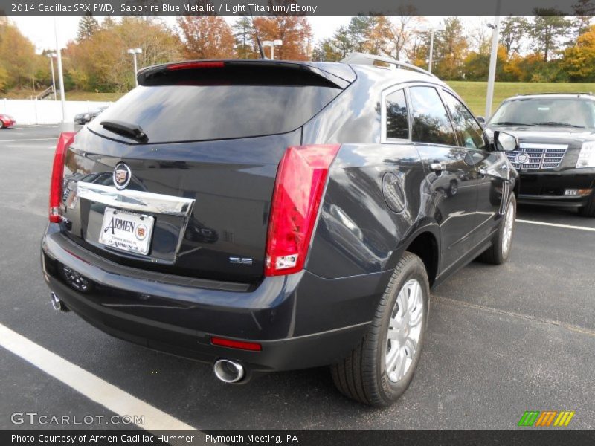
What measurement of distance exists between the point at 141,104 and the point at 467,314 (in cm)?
270

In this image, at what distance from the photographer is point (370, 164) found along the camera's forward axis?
2.16 m

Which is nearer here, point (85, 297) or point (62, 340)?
point (85, 297)

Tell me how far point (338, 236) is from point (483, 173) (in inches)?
82.0

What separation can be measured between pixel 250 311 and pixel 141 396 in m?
1.11

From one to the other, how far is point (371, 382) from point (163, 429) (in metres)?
1.01

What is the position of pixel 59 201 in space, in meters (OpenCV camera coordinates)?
(-1.30, -0.12, 2.64)

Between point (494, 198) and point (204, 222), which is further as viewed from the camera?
point (494, 198)

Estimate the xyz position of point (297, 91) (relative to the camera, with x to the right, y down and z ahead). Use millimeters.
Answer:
(-2, -588, 2154)

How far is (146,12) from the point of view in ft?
175

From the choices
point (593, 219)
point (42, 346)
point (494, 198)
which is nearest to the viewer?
point (42, 346)

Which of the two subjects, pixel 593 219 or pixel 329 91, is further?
pixel 593 219

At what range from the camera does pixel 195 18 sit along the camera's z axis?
163 feet

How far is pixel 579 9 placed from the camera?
64250 millimetres

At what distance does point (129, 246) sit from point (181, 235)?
29cm

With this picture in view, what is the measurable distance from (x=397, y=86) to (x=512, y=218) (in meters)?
2.92

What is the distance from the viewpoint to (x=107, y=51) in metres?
55.8

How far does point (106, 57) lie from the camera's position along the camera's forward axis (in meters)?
56.5

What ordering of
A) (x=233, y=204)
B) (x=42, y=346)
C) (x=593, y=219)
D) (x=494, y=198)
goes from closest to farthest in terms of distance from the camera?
(x=233, y=204)
(x=42, y=346)
(x=494, y=198)
(x=593, y=219)

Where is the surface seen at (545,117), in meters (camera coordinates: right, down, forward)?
(4.06, -1.72, 7.91)

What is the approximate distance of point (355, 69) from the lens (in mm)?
2461

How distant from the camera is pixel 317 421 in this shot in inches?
92.9

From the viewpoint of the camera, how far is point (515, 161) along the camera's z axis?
22.7 feet
